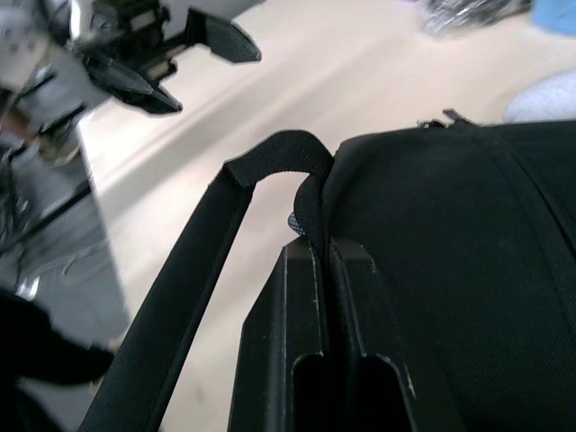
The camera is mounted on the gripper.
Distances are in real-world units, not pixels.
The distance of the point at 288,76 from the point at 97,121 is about 11.9 in.
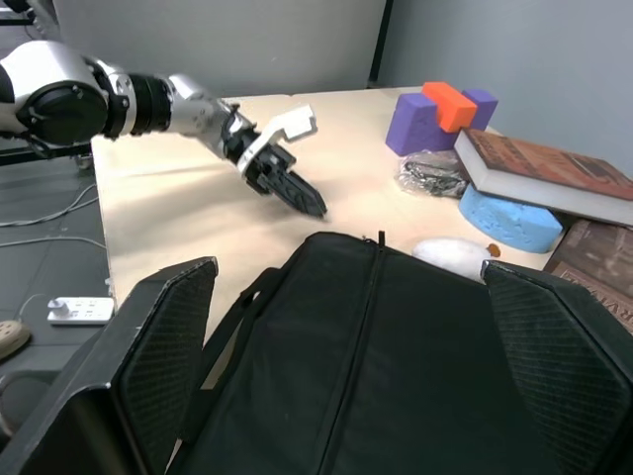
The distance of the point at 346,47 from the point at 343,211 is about 21.0 in.
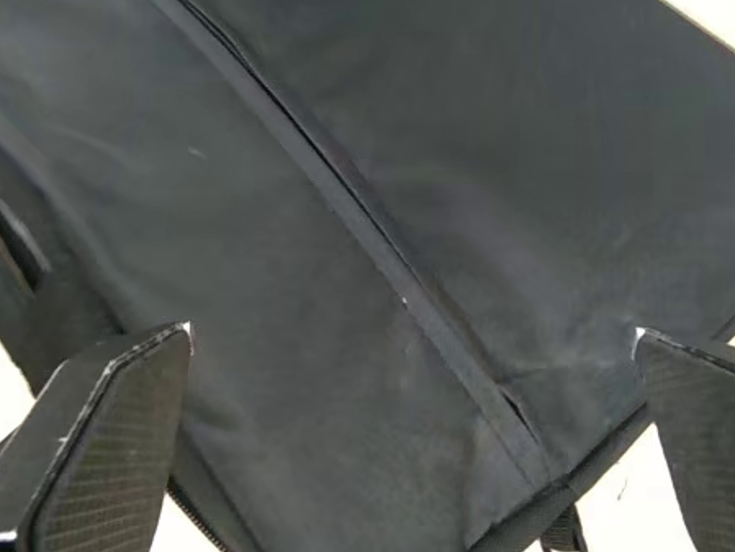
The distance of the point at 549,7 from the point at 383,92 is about 3.4 in.
